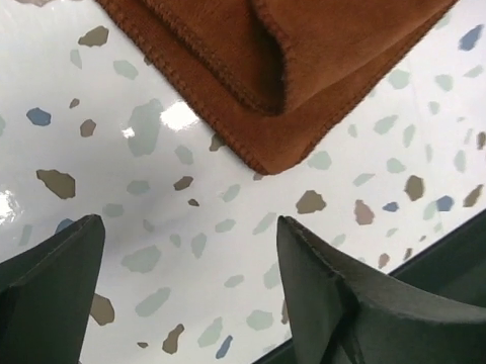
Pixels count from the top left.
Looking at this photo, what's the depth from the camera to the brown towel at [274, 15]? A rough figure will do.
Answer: 179 mm
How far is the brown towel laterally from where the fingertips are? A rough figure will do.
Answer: right 38 mm
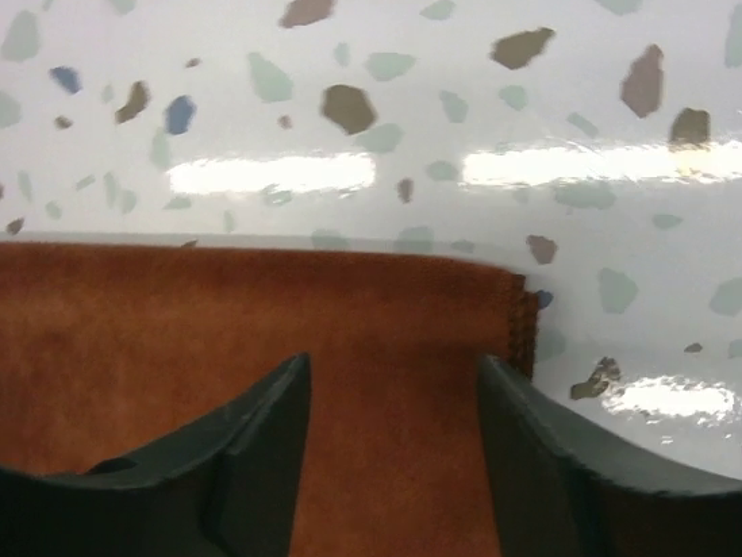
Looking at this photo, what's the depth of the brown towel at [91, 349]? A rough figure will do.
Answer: 227 mm
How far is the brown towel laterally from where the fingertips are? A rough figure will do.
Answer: left 130 mm
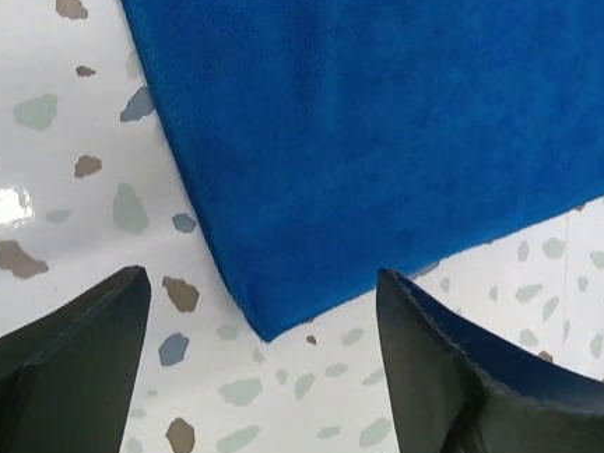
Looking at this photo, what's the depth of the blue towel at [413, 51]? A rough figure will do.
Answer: 220 mm
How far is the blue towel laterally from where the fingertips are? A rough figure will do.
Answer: right 59 mm
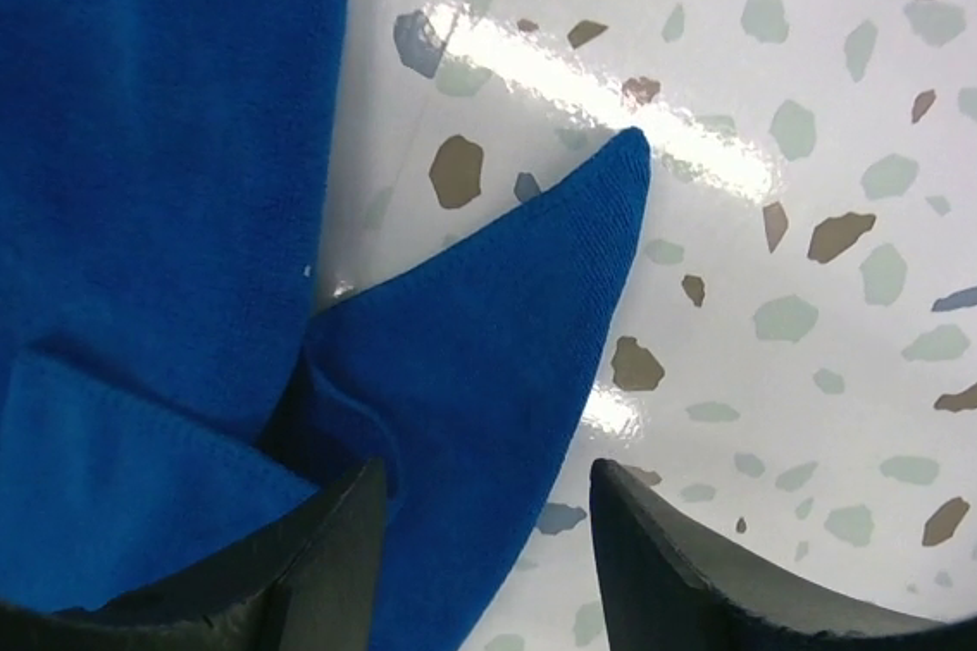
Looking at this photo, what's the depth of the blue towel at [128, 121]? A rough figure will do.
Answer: 164 mm
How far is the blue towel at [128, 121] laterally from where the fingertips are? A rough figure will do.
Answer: left 88 mm
